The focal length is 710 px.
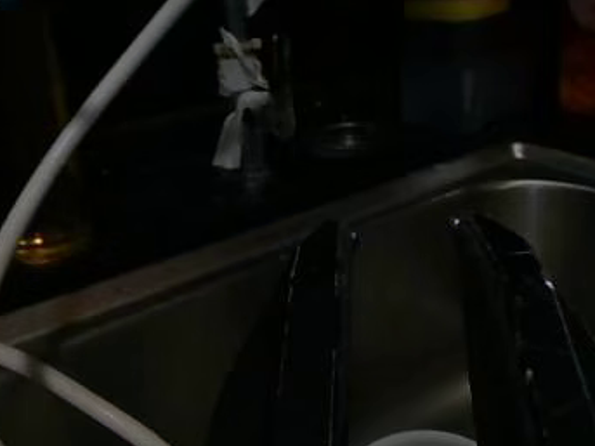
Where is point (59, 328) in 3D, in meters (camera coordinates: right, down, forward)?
(-0.138, 0.061, 0.431)

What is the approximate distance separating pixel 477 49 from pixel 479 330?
557 millimetres

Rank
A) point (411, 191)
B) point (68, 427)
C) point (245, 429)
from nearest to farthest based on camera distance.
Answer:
point (245, 429) < point (68, 427) < point (411, 191)

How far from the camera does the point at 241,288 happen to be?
1.609 feet

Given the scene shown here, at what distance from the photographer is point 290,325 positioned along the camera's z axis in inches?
3.31

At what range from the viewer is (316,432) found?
0.232 ft

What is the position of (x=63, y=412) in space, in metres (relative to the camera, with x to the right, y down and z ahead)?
(-0.127, 0.102, 0.405)

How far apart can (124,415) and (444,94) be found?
38.8 centimetres

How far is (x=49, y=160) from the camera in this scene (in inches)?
14.60

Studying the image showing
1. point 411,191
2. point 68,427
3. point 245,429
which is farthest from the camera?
point 411,191

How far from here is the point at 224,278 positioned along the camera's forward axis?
48.3 centimetres

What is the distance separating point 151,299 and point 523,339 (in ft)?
1.313

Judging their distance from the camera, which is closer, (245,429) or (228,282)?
(245,429)

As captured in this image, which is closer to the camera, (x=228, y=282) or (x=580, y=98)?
(x=228, y=282)

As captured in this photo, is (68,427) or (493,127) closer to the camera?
(68,427)

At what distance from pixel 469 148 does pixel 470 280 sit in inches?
21.19

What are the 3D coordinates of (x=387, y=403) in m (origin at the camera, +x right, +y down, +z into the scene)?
(0.075, 0.147, 0.592)

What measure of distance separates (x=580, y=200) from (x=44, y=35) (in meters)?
0.432

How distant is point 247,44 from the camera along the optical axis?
0.493 meters

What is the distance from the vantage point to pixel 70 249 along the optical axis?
18.07 inches

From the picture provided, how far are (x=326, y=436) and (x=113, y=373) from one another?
0.399 metres

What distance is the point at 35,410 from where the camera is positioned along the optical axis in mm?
397

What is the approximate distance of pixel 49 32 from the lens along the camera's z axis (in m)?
0.397
